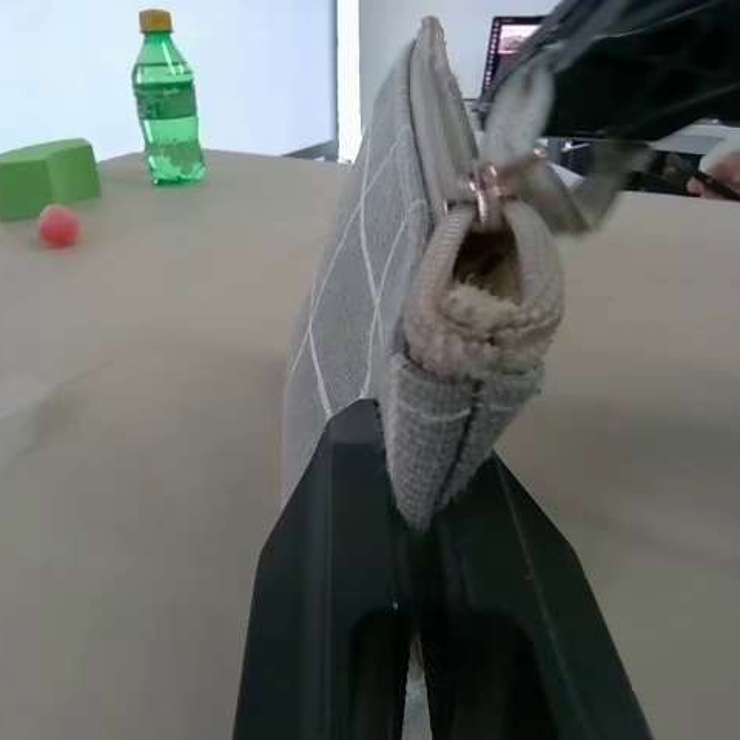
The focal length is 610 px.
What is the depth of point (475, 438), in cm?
6.2
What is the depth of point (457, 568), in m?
0.06
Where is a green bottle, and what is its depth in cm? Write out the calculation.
Pixel: (168, 100)
Edge pixels: (135, 102), (195, 92)
Span in pixels = √((195 − 135)² + (102 − 92)²) = 61 px
True span ≈ 6.1 cm
Depth = focal length × true span / span in pixels = 610 × 6.1 / 61 = 61.0 cm
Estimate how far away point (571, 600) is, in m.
0.06
